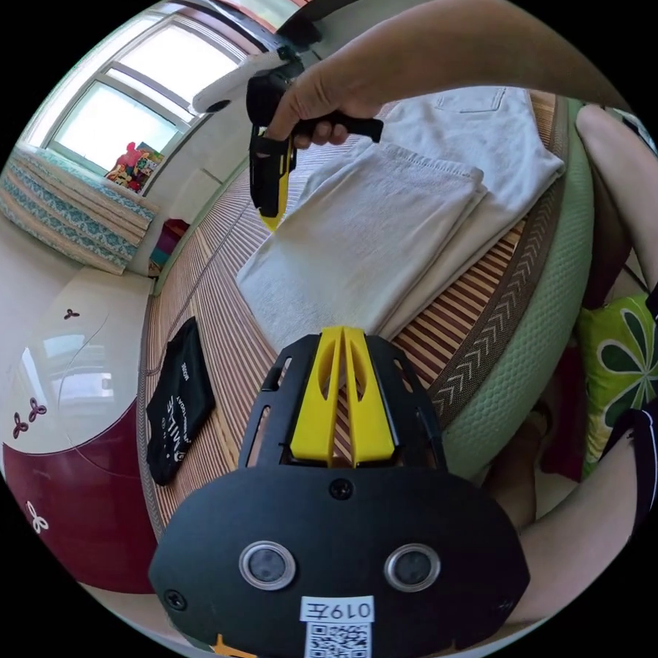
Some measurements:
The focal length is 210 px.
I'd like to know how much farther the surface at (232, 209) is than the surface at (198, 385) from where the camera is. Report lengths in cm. Approx. 44.6 centimeters
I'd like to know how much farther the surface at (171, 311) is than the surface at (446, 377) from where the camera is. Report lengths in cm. Approx. 79.3 centimeters
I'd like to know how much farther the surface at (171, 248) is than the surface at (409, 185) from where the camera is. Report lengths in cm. Approx. 147.0 centimeters
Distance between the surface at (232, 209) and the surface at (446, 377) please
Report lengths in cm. Approx. 119.6 centimeters
